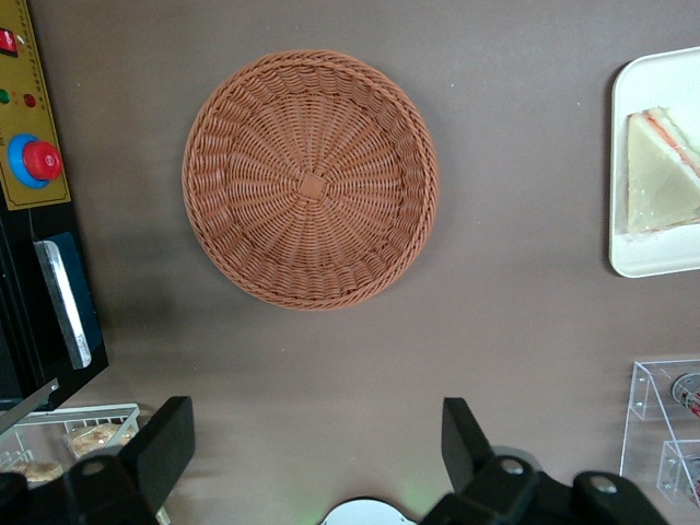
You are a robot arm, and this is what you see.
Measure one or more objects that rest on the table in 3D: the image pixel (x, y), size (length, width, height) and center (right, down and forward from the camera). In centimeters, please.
1. brown wicker basket: [311, 178], [28.3, 28.2, 5.7], [-4.9, -9.0, 50.9] cm

